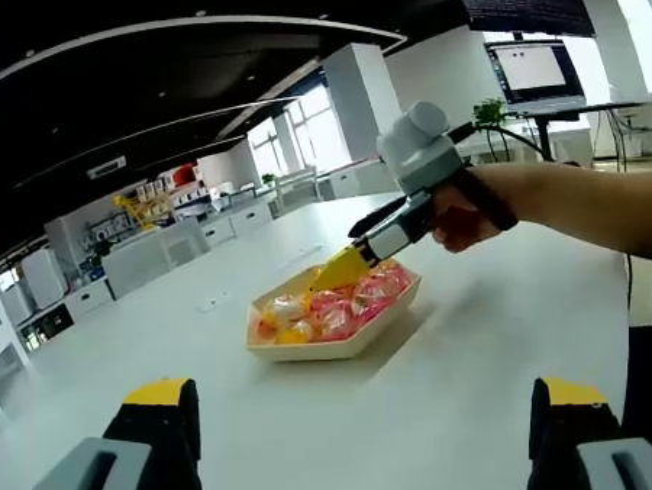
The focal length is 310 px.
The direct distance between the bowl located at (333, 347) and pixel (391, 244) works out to 0.3 ft.
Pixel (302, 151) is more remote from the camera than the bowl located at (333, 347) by 17.1 ft.
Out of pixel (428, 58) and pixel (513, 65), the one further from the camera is pixel (428, 58).
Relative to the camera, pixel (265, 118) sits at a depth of 18.1 ft.
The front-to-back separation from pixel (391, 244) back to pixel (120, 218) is 19.4 ft.
